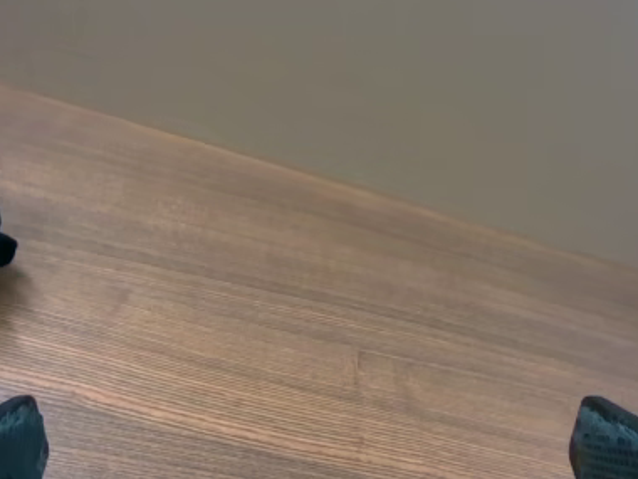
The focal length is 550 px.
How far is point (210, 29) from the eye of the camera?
0.538 m

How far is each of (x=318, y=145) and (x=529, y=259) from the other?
0.271m

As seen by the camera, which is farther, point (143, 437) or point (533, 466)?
point (533, 466)

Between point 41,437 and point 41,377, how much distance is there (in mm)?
221

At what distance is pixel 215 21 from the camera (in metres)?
0.534

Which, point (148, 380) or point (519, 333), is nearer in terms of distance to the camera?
point (148, 380)

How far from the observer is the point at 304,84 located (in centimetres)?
56.7

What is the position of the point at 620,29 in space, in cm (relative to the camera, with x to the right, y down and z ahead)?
(29.5, -20.6, 53.0)

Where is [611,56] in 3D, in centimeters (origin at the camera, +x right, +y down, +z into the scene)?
(29.4, -18.4, 54.4)

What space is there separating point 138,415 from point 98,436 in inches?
0.90

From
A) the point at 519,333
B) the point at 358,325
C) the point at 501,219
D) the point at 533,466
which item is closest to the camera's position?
the point at 533,466

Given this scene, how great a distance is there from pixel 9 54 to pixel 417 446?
544 millimetres

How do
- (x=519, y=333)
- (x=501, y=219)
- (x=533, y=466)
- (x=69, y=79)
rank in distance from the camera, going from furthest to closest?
(x=501, y=219)
(x=69, y=79)
(x=519, y=333)
(x=533, y=466)

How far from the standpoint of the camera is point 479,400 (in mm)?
387

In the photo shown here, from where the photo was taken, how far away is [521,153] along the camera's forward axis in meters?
0.604

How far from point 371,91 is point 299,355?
0.315 meters

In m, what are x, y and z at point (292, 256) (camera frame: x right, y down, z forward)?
(-0.023, 0.014, 0.470)

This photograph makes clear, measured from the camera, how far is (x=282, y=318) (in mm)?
396

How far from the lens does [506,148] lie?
60.0cm

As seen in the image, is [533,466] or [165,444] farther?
[533,466]

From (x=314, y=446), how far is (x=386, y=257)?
240 mm

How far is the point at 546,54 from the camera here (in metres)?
0.544

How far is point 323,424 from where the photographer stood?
1.064 feet
